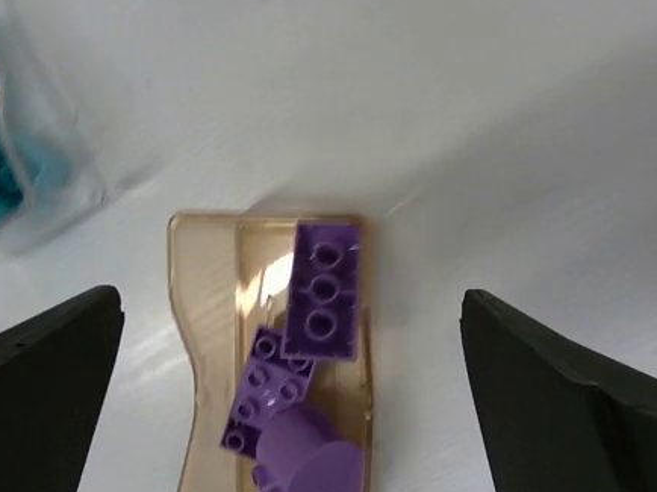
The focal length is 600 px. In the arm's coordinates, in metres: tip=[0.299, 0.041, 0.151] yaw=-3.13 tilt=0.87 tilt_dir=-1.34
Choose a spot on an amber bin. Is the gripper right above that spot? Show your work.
Amber bin: at (182, 323)
Spot straight below the gripper: (374, 259)
Gap right in the picture: about -0.098 m
Gap up in the picture: about -0.035 m
Picture right, in the arm's axes = (cos(yaw), sin(yaw)) = (cos(-3.13), sin(-3.13)) = (-1.000, -0.012)
Picture up, in the arm's axes = (-sin(yaw), cos(yaw)) = (0.012, -1.000)
Move = gap right * picture right + gap up * picture up = -0.098 * (-1.000, -0.012) + (-0.035) * (0.012, -1.000) = (0.098, 0.036) m
Target = tip + move = (0.299, 0.041) + (0.098, 0.036) = (0.397, 0.077) m
Distance to move = sqrt(0.098^2 + 0.036^2) = 0.104 m
Lined up (within 0.02 m)? 0.104 >= 0.02, so no
